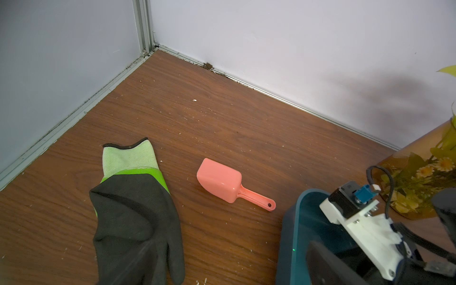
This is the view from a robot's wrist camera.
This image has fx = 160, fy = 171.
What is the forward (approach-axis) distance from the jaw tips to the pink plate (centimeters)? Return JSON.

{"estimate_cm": null}

